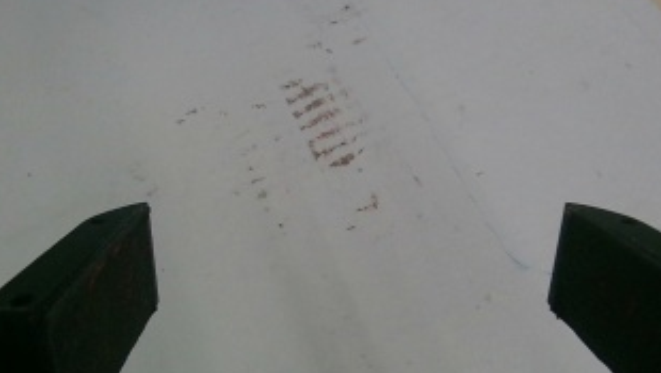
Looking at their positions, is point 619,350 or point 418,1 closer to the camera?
point 619,350

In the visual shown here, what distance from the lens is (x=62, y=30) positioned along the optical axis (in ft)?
1.074

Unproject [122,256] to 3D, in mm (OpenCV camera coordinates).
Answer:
(-38, 13, 82)

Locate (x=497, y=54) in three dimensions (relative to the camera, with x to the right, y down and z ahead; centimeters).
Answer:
(11.7, -9.2, 33.2)

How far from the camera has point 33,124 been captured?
29.7 centimetres

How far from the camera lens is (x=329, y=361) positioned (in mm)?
246

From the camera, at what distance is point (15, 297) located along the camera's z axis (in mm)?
62

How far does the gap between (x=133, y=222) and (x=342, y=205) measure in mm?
200

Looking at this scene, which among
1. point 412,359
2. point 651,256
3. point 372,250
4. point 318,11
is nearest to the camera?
point 651,256

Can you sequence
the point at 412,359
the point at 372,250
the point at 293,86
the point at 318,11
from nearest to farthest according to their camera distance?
the point at 412,359, the point at 372,250, the point at 293,86, the point at 318,11

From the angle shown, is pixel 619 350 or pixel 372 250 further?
pixel 372 250

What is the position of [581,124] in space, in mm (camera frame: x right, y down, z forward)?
(164, -40, 312)

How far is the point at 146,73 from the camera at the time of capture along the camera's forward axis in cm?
31.5

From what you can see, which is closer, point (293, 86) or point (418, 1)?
point (293, 86)

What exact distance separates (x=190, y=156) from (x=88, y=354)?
0.760 ft

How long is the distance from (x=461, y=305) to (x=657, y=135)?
179 millimetres

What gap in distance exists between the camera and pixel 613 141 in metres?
0.307

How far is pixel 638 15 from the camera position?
0.350 meters

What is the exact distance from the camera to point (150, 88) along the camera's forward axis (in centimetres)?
31.0

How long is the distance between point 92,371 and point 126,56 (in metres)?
0.296

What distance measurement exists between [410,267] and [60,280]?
22.2 cm

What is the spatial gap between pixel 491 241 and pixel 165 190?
199 millimetres

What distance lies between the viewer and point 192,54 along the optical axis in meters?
0.322
